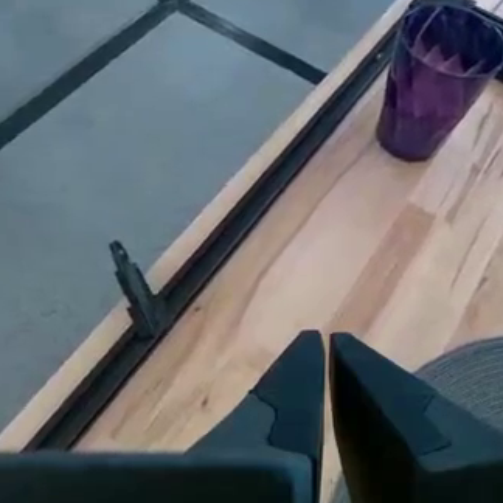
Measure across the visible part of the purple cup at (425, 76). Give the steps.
True size ≈ 7.7 cm
Opposite edges: (393, 52), (467, 108)
Apparent size = √((467 − 393)² + (108 − 52)²) = 93 px
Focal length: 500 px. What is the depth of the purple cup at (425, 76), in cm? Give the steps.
Distance from the camera = focal length × true size / apparent size = 500 × 7.7 / 93 = 41.4 cm
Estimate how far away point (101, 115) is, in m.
1.56
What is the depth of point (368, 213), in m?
0.45
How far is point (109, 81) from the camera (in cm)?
163.3
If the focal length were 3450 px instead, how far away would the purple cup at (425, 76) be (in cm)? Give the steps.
Distance from the camera = focal length × true size / apparent size = 3450 × 7.7 / 93 = 285.6 cm
